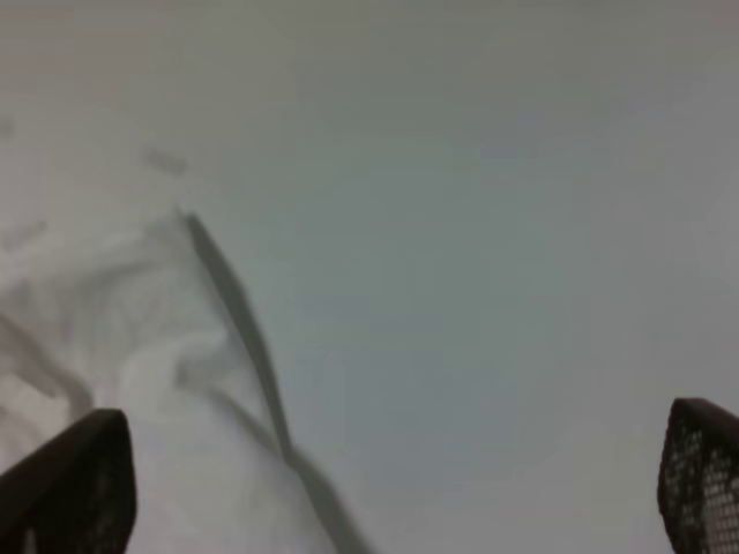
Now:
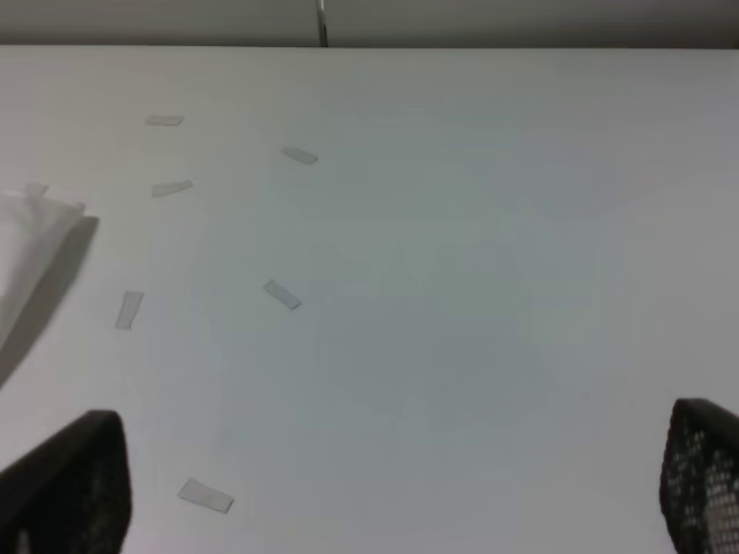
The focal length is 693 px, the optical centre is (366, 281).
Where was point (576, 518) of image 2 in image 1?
out of view
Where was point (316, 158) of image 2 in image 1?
[185, 163]
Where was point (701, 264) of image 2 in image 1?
[627, 271]
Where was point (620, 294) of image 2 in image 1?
[544, 326]
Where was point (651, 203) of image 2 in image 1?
[573, 186]
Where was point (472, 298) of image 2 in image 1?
[389, 353]
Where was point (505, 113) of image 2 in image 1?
[400, 61]
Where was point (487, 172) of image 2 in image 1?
[389, 160]
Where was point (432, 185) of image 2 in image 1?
[327, 188]
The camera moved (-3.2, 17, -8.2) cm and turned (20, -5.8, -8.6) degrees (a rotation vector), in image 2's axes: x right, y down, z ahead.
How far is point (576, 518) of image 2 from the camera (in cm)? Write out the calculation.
In image 1: out of view, so can't triangulate
Estimated depth ≈ 33.9 cm
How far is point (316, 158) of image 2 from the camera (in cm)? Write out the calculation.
In image 1: (185, 163)
Lens distortion: small
Corrected for the turn = (185, 163) rotated by (-20, 5.8, 8.6) degrees = (260, 386)
Disparity in y = 386 - 158 = 228 px
Pixels from centre = 386 - 281 = 105 px
Depth = (focal length * move down - pixels from centre * move ahead) / disparity = (693 * 17 - 105 * (-8.2)) / 228 = (11781 - (-861)) / 228 = 12642 / 228 = 55.4 cm
